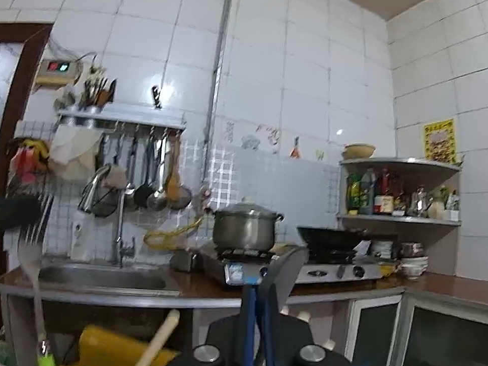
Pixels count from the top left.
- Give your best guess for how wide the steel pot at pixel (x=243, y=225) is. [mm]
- 226 millimetres
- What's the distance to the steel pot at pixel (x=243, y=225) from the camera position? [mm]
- 1123 millimetres
